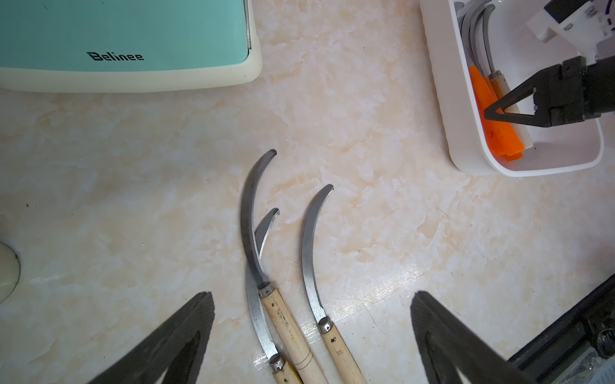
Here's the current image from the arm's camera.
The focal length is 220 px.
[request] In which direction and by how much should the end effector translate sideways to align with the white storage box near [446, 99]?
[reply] 21.3 cm right
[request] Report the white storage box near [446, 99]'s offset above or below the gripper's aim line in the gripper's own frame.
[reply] 4.6 cm up
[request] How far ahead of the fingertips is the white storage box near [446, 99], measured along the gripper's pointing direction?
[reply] about 29.2 cm
